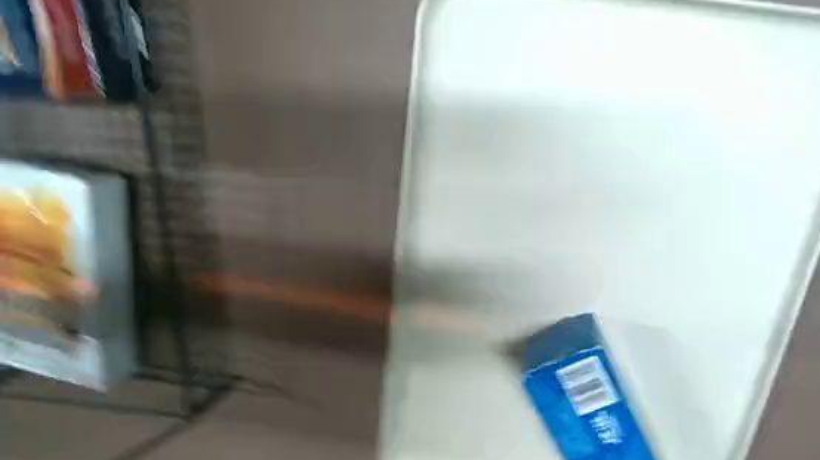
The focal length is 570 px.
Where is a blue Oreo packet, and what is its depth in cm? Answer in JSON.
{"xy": [573, 388], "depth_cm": 35.1}
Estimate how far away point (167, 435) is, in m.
0.492
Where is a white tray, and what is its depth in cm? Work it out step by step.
Pixel: (629, 156)
Endpoints: (398, 229), (806, 281)
Span in pixels = √((806 - 398)² + (281 - 229)²) = 411 px
Actual span ≈ 27.1 cm
Distance = focal length × actual span / span in pixels = 570 × 27.1 / 411 = 37.6 cm
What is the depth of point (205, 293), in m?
0.439
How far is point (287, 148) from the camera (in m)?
0.390
